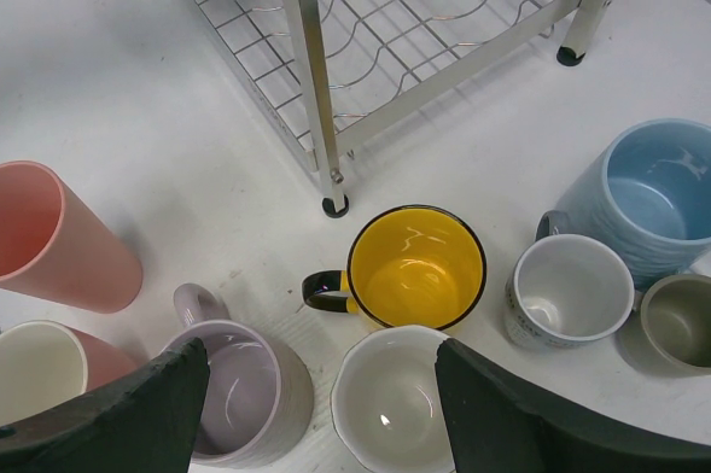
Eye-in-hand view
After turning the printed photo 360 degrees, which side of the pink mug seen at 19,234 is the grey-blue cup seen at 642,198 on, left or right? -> Right
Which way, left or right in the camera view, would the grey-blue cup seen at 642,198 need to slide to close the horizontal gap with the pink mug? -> Left
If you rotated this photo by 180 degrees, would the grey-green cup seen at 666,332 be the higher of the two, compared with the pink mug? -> Yes
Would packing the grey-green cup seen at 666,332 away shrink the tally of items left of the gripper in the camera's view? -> No
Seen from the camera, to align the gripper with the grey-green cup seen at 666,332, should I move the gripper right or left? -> Right
